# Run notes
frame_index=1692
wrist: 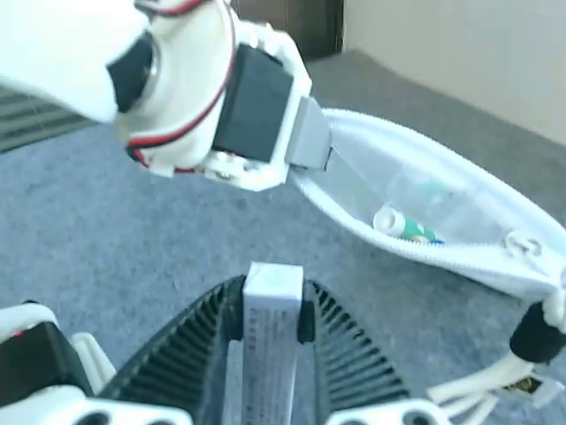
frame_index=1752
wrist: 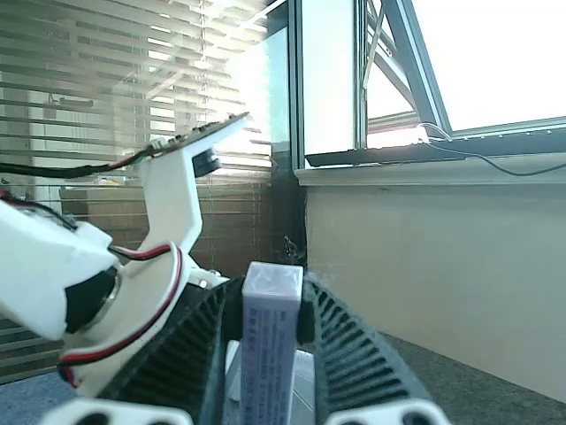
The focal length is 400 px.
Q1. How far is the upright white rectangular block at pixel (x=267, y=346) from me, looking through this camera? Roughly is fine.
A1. roughly 123 mm

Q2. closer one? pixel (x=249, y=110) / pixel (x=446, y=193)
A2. pixel (x=446, y=193)

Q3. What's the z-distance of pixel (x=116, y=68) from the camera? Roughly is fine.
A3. roughly 616 mm

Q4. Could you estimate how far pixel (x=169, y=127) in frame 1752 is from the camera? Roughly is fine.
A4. roughly 667 mm

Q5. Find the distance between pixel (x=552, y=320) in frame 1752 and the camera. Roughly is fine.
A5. roughly 437 mm

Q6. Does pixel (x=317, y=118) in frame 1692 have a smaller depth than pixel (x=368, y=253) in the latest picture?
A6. yep

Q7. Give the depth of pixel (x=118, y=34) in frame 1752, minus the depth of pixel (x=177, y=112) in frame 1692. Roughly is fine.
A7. 504 mm

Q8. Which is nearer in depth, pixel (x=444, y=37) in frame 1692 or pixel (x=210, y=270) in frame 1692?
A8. pixel (x=210, y=270) in frame 1692

